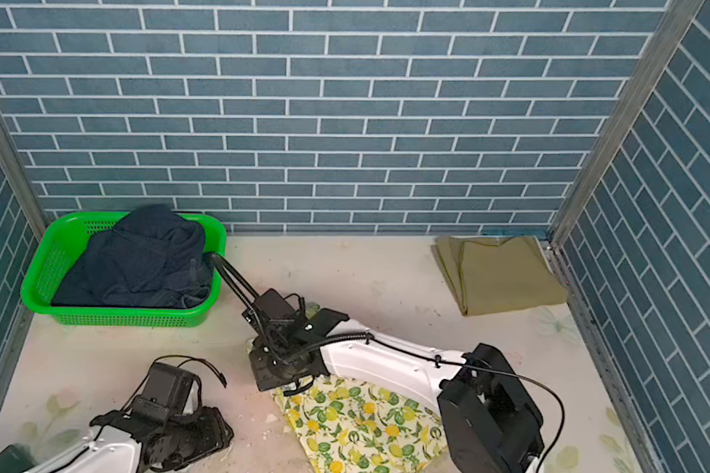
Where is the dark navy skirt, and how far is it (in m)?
(155, 257), 1.109 m
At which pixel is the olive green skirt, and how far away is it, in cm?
(508, 273), 115.4 cm
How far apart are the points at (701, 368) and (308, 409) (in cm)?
63.0
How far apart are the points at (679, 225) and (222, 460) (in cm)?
86.5
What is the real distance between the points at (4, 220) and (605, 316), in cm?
125.7
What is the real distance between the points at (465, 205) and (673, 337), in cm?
47.8
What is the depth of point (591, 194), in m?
1.157
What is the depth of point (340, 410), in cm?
94.6
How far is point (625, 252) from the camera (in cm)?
104.5
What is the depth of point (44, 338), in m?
1.063
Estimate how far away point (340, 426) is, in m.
0.929
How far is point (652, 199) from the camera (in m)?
0.964
